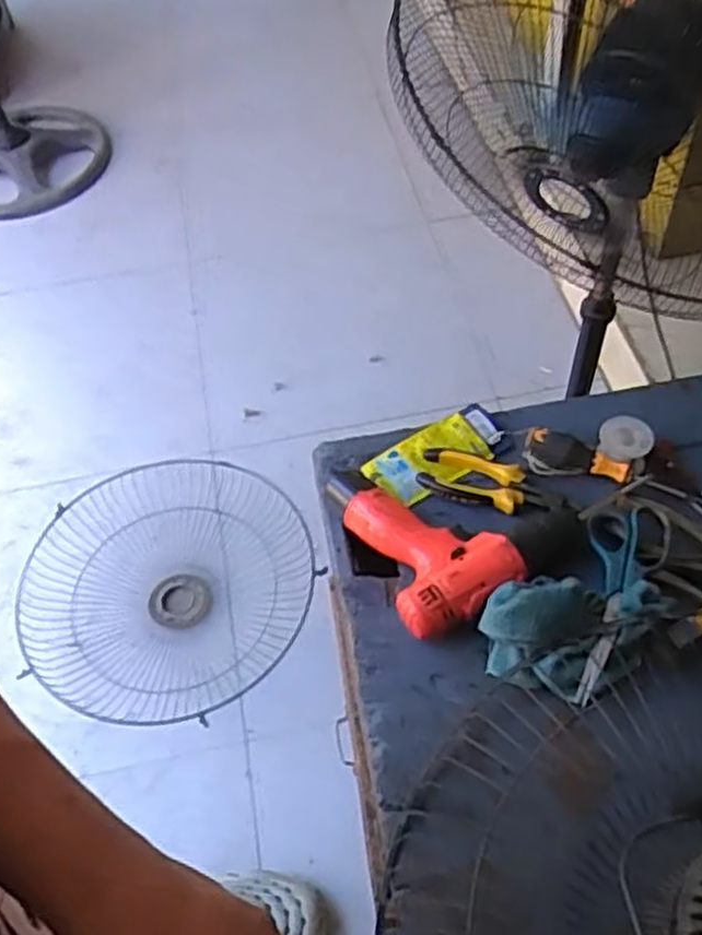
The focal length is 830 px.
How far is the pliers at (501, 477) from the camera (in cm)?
82.1
